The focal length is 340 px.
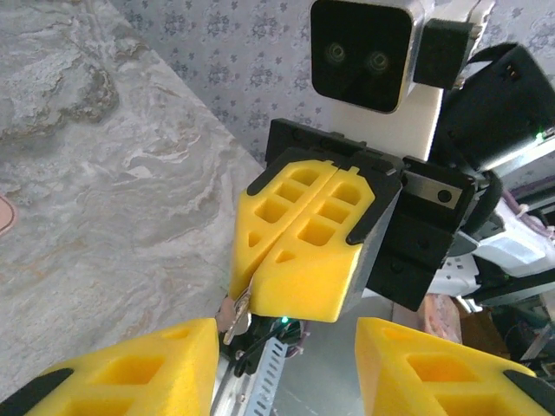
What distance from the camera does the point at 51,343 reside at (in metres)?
0.316

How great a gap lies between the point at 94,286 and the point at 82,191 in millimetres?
114

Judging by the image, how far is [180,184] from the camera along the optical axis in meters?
0.513

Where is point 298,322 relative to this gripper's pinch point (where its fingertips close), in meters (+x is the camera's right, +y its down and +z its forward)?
(0.037, 0.156, 0.470)

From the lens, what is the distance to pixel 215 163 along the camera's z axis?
589mm

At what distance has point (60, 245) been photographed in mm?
357

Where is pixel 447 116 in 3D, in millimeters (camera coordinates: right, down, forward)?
(90, -48, 176)

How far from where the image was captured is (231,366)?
44.5 cm

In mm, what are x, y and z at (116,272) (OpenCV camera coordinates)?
(-182, 74, 388)

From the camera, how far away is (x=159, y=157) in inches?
19.84

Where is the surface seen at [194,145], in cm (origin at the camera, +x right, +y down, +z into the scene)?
(-13.6, -10.6, 57.1)

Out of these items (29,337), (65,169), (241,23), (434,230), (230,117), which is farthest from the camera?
(230,117)

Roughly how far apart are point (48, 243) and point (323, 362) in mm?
451

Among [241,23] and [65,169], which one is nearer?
[65,169]

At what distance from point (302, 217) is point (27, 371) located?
12.68 inches

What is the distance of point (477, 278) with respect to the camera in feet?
1.301

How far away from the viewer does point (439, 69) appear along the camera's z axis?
0.126 metres

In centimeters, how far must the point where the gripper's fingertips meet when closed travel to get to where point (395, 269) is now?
7.8

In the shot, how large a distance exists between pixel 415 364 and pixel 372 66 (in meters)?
0.101

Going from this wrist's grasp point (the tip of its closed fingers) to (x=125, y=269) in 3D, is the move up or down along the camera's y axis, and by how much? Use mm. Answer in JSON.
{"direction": "down", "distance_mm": 38}

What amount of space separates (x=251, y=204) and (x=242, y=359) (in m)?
0.386

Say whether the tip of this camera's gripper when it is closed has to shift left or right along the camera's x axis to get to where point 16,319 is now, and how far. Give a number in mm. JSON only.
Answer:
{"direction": "left", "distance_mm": 237}

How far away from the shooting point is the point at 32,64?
422 millimetres

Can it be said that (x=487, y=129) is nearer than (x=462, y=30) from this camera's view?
No

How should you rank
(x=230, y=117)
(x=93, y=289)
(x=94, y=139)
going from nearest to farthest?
(x=93, y=289)
(x=94, y=139)
(x=230, y=117)

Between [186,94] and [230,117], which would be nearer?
[186,94]

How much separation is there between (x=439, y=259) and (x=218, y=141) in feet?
1.727
